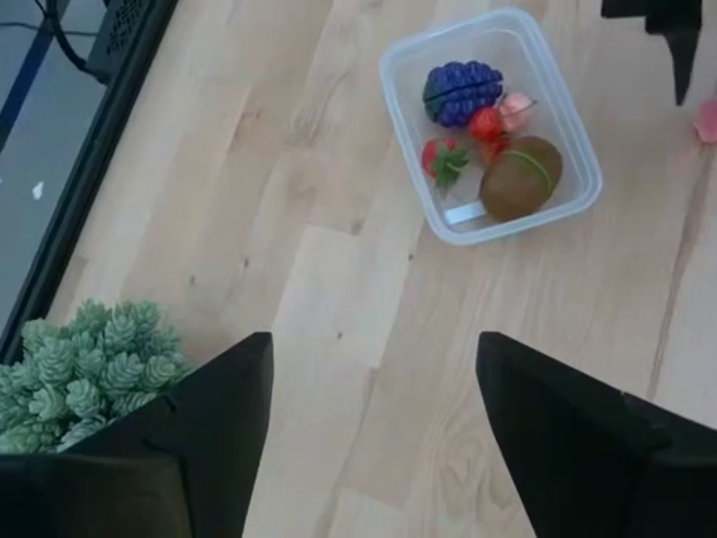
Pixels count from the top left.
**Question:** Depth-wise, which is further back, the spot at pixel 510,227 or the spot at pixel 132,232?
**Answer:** The spot at pixel 132,232

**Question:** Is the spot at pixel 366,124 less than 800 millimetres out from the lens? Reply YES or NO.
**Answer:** YES

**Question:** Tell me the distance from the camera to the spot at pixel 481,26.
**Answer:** 377 millimetres

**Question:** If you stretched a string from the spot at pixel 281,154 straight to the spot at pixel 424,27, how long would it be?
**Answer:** 173 millimetres

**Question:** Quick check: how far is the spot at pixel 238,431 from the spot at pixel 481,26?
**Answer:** 385 millimetres

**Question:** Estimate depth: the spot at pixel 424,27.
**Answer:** 439 millimetres

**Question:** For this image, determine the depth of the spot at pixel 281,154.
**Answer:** 429 millimetres

